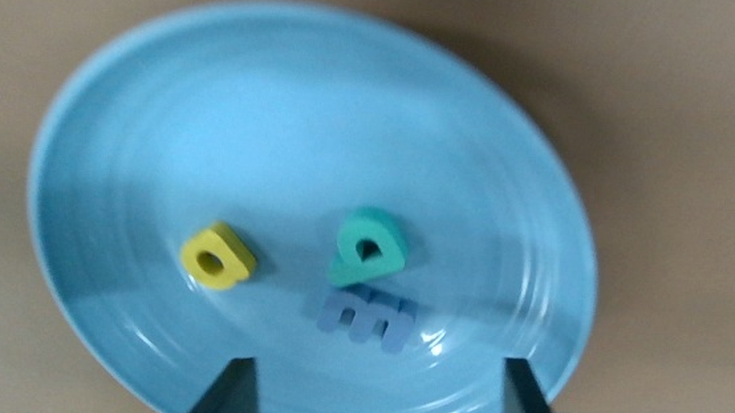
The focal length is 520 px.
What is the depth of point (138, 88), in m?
0.16
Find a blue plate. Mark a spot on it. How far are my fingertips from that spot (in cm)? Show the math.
Where the fingertips would meet: pixel (380, 377), depth: about 16.4 cm
Blue plate: pixel (271, 117), depth: about 17.0 cm
Forward = object depth - fingertip depth = 17.0 - 16.4 = 0.6 cm
Right of the fingertips: about -3.6 cm
Down from the fingertips: about -8.4 cm
Total distance = sqrt(forward^2 + right^2 + down^2) = sqrt(0.6^2 + (-3.6)^2 + (-8.4)^2) = 9.2 cm
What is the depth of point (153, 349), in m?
0.21
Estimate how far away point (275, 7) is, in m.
0.14
